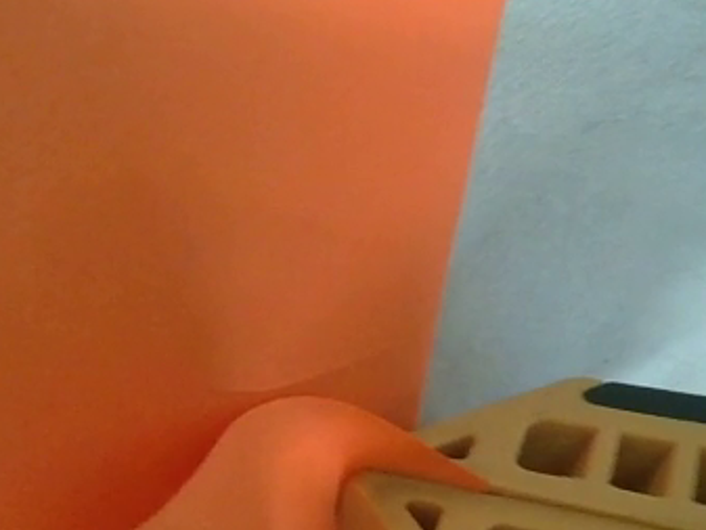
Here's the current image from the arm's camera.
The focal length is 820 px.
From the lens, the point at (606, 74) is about 14.1 cm away.
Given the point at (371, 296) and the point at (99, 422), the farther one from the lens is the point at (371, 296).
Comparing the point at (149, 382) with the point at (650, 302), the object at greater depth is the point at (650, 302).
